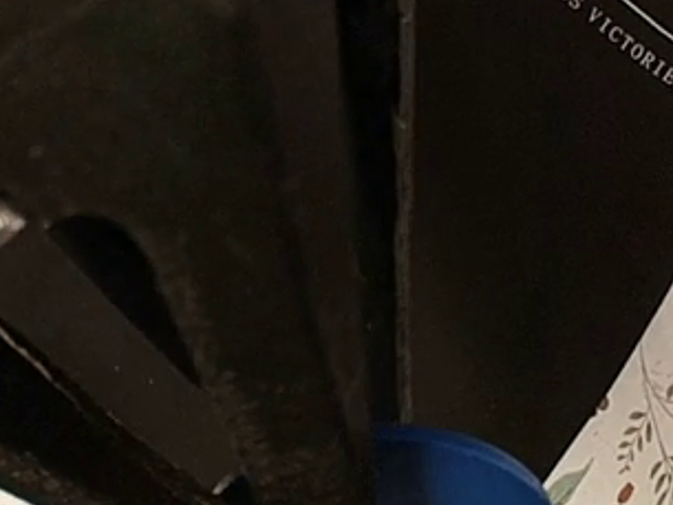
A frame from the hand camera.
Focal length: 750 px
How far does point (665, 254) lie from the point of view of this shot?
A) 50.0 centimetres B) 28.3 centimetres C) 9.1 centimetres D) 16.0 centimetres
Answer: B
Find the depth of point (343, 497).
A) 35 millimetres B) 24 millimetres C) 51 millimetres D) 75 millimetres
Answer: D
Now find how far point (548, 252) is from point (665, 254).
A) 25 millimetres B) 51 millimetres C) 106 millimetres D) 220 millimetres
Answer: B
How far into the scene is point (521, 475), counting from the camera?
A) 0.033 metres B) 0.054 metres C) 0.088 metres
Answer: C
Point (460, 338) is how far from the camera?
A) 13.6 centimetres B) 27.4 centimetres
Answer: B
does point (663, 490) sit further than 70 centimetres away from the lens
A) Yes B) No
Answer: B
